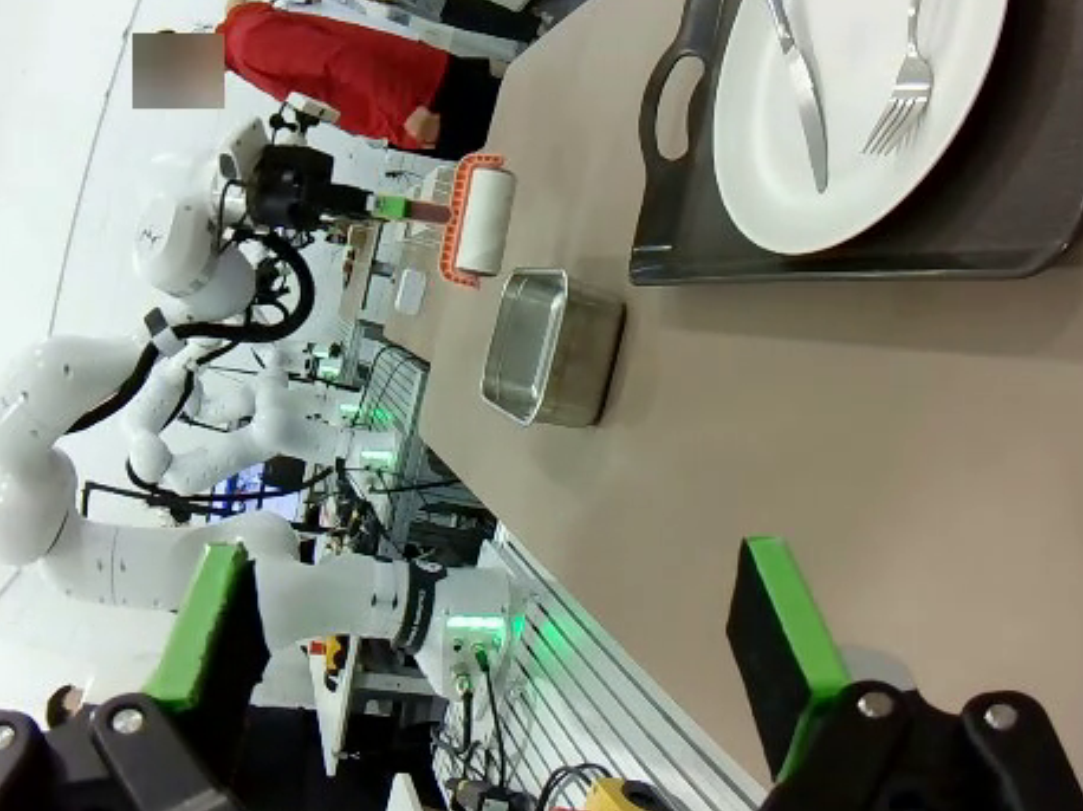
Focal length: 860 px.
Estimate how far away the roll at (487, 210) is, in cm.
84.4
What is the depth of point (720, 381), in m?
0.521
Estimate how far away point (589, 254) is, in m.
0.783
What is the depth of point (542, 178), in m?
0.983
